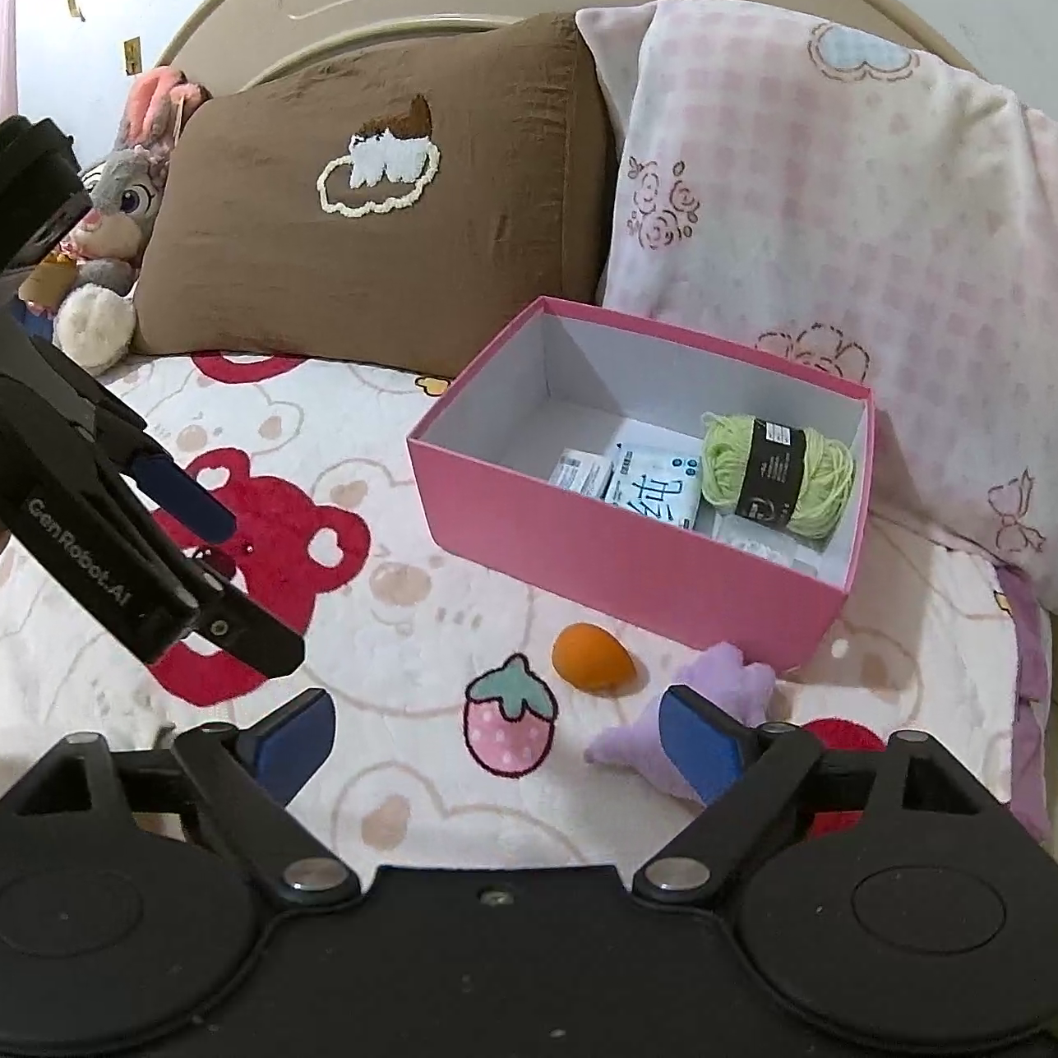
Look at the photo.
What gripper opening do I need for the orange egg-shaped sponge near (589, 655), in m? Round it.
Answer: Something like 0.05m.
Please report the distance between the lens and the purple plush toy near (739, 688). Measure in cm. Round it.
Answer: Depth: 33cm.
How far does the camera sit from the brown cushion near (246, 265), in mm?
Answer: The brown cushion near (246, 265) sits about 585mm away.
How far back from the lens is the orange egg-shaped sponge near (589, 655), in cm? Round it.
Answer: The depth is 36cm.
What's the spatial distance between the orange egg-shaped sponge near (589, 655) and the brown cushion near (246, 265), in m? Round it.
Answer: 0.55m
